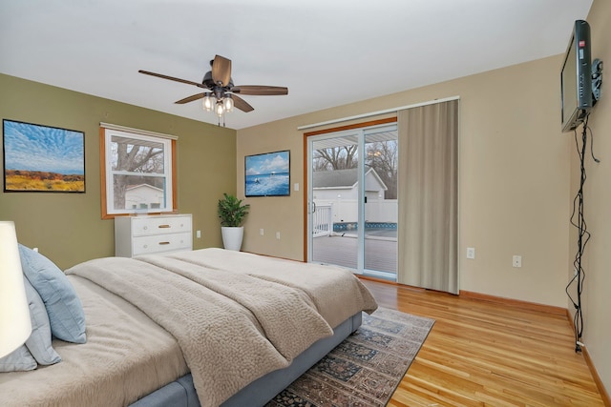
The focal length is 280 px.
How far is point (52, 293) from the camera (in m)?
1.083
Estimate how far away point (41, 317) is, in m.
0.964
